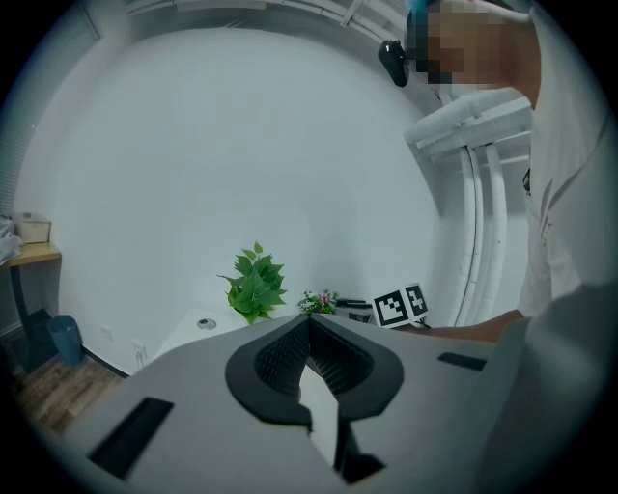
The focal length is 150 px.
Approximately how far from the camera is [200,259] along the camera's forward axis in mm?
492

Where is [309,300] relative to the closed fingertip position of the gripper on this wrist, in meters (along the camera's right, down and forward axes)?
(-0.002, 0.149, 0.404)

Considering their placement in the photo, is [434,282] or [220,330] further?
[434,282]

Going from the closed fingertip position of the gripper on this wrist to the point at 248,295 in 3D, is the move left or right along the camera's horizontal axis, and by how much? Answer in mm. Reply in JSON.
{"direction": "left", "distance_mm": 181}

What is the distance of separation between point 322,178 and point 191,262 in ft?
2.153

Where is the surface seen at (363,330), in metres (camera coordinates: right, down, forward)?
(0.034, 0.052, 0.078)

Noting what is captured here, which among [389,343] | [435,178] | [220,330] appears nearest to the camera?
[389,343]

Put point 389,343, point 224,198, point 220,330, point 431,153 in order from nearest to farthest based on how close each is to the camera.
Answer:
1. point 389,343
2. point 220,330
3. point 224,198
4. point 431,153

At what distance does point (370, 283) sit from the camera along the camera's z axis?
0.748 metres

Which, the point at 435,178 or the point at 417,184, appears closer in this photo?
the point at 417,184

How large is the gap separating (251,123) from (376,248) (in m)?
0.861

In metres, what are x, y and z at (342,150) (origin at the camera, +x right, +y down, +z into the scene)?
(0.173, -0.483, 0.650)

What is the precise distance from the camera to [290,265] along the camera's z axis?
607 millimetres

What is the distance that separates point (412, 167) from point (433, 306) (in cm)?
109.4

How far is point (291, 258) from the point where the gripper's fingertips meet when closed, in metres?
0.502

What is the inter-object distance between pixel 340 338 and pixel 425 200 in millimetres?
1238

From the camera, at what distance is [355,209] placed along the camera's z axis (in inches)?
27.15

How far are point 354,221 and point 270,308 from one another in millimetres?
539

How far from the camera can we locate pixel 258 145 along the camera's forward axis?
529 mm

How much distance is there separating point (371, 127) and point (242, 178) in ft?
2.647

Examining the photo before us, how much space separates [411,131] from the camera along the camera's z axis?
2.448ft

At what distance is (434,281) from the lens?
3.207 feet

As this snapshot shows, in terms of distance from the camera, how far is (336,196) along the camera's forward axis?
2.141ft

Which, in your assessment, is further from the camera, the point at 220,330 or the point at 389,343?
the point at 220,330

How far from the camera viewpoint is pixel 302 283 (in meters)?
0.630

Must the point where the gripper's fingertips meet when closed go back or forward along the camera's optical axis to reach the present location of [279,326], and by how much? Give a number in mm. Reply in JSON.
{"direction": "back", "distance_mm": 24}

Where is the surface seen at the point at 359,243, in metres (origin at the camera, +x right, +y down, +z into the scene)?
(0.260, -0.009, 0.709)
